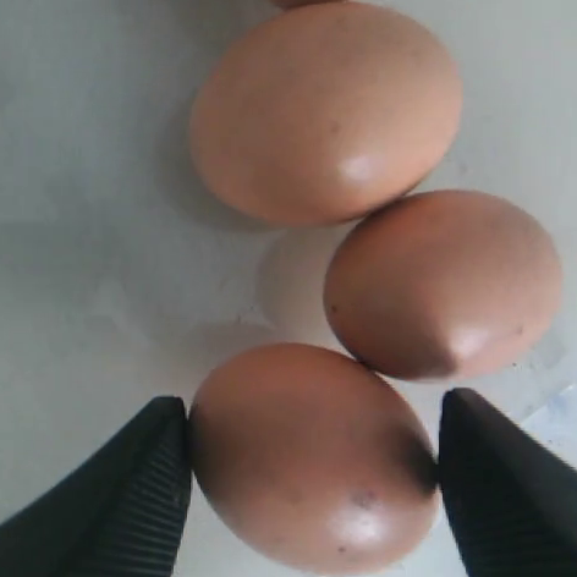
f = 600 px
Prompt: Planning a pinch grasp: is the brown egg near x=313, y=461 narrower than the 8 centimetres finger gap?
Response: Yes

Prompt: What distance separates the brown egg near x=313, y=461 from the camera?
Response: The depth of the brown egg near x=313, y=461 is 102 millimetres.

